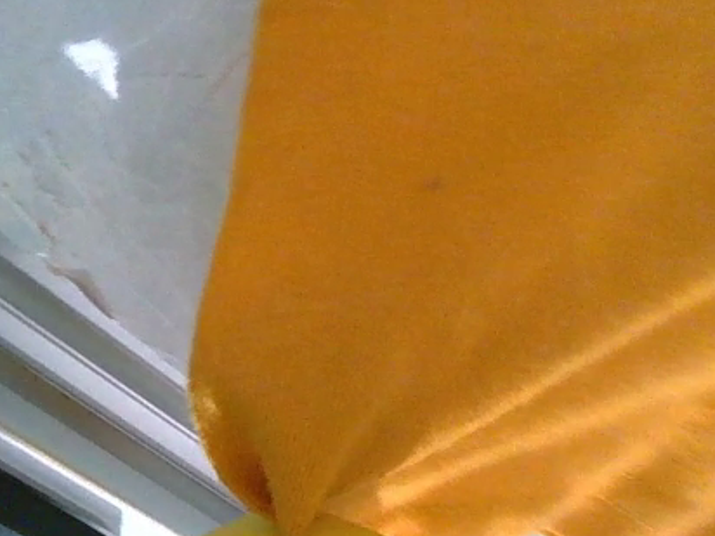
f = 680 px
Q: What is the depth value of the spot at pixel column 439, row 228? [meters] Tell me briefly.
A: That's 0.103 m.
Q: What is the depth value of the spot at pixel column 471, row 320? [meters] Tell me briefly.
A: That's 0.109 m.
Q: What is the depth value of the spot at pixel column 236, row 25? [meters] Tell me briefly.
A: That's 0.088 m.
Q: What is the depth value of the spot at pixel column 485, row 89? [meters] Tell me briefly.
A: That's 0.096 m.
